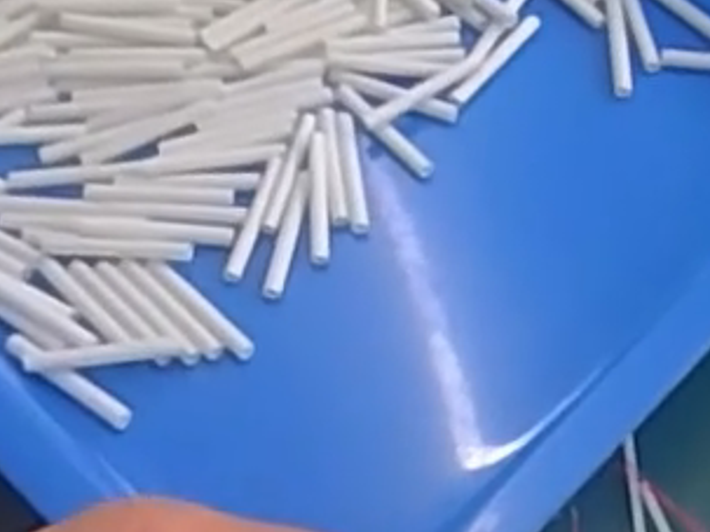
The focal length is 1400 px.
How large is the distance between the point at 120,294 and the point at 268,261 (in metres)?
0.04

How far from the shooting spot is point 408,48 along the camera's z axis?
1.371ft

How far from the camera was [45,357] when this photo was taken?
0.37 m

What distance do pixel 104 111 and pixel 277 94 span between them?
50 millimetres

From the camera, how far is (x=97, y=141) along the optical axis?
410 mm

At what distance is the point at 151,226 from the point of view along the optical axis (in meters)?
0.39

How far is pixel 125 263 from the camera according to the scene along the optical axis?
0.39m

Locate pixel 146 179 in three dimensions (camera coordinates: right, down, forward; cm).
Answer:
(-5.7, -2.5, 40.2)

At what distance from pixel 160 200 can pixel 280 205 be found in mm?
33

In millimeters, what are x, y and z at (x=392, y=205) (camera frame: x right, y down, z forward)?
(11, -17, 392)

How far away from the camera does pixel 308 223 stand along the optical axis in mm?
389

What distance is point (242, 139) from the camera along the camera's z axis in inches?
15.98

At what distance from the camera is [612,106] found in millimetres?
408

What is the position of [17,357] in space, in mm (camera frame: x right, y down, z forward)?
(-83, 22, 369)

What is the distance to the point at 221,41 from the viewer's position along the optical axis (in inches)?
16.65
